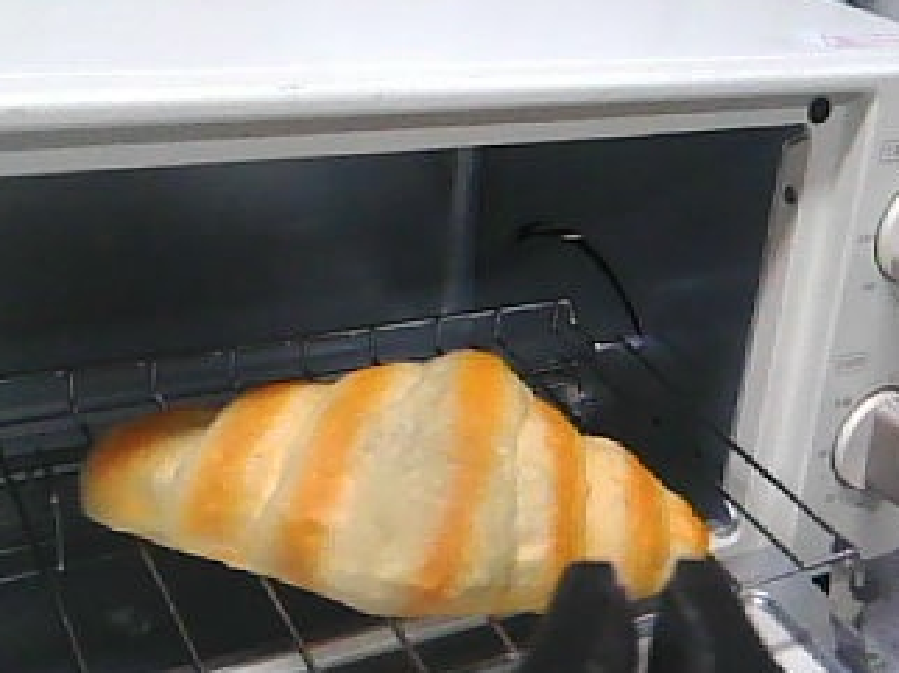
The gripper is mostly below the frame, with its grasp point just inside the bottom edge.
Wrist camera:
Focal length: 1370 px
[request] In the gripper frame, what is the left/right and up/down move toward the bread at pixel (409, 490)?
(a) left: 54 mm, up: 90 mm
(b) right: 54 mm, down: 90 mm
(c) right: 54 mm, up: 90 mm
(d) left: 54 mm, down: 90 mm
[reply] d
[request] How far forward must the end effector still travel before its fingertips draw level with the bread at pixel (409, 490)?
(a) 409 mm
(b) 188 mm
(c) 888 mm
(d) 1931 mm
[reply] b
